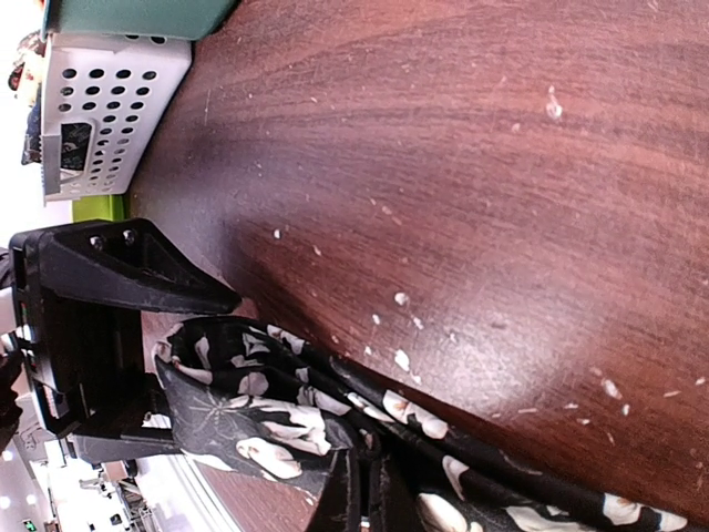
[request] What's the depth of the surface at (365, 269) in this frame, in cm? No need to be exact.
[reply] 10 cm
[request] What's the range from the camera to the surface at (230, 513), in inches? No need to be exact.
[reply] 8 in
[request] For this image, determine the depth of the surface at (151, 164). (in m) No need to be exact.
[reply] 0.24 m
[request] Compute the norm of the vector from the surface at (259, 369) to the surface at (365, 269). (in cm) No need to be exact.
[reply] 4 cm
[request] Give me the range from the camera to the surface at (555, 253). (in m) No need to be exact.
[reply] 0.06 m
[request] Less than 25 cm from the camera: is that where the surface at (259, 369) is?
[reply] yes
